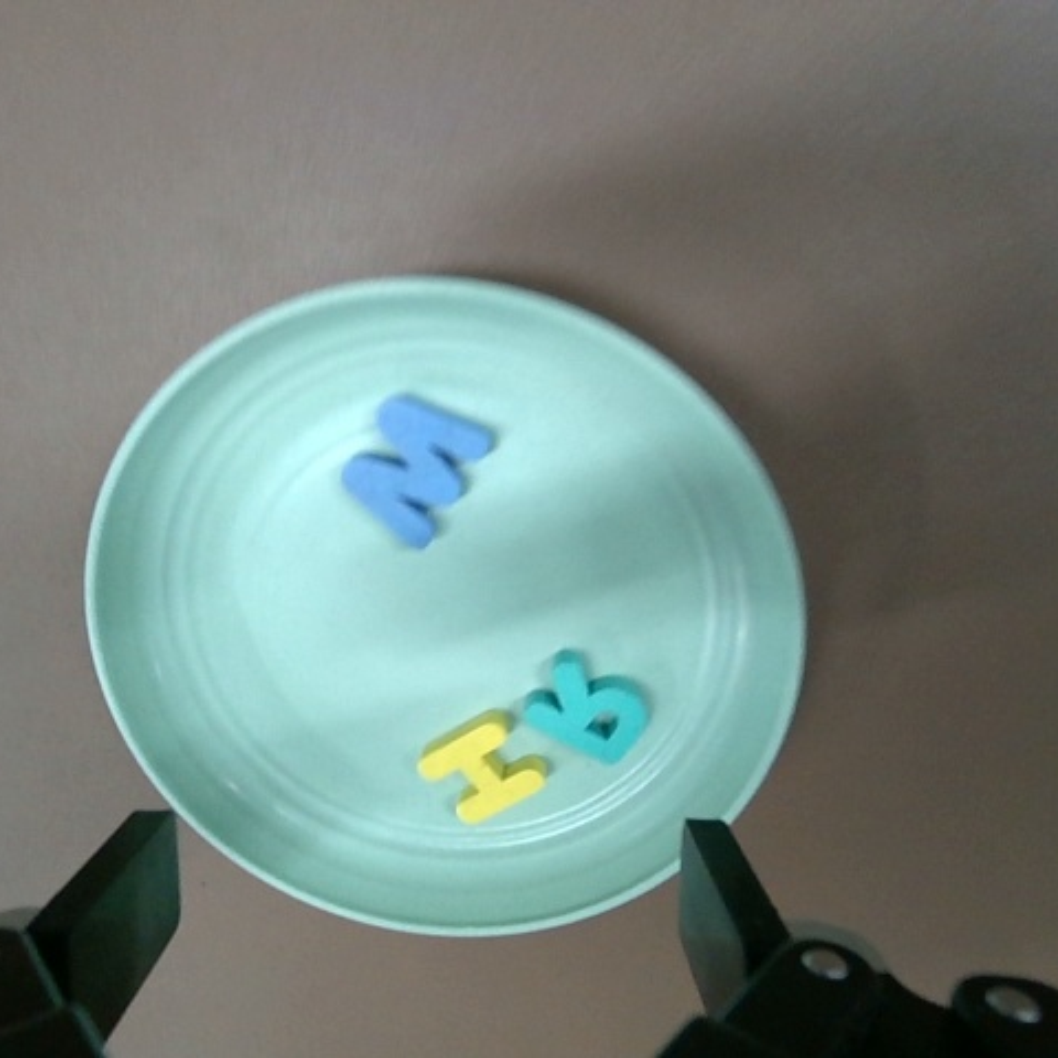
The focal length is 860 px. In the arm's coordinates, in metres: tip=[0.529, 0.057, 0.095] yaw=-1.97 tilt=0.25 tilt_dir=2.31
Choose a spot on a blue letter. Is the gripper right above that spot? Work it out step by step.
Blue letter: at (415, 468)
Going straight down, the gripper lands at: (485, 642)
Error right in the image ~ -0.018 m
Error up in the image ~ 0.054 m
Image right, in the arm's axes = (cos(yaw), sin(yaw)) = (cos(-1.97), sin(-1.97)) = (-0.389, -0.921)
Image up, in the arm's axes = (-sin(yaw), cos(yaw)) = (0.921, -0.389)
Move = error right * image right + error up * image up = -0.018 * (-0.389, -0.921) + 0.054 * (0.921, -0.389) = (0.057, -0.004) m
Goal = tip + move = (0.529, 0.057) + (0.057, -0.004) = (0.586, 0.053) m
Length of the move = sqrt(0.057**2 + (-0.004)**2) = 0.057 m
Lined up (within 0.02 m)? 0.057 >= 0.02, so no
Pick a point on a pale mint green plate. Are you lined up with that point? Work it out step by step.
Pale mint green plate: at (281, 662)
Going straight down, the gripper lands at: (485, 642)
Error right in the image ~ -0.065 m
Error up in the image ~ -0.009 m
Image right, in the arm's axes = (cos(yaw), sin(yaw)) = (cos(-1.97), sin(-1.97)) = (-0.389, -0.921)
Image up, in the arm's axes = (-sin(yaw), cos(yaw)) = (0.921, -0.389)
Move = error right * image right + error up * image up = -0.065 * (-0.389, -0.921) + (-0.009) * (0.921, -0.389) = (0.017, 0.063) m
Goal = tip + move = (0.529, 0.057) + (0.017, 0.063) = (0.546, 0.120) m
Length of the move = sqrt(0.017**2 + 0.063**2) = 0.065 m
Lined up (within 0.02 m)? 0.065 >= 0.02, so no
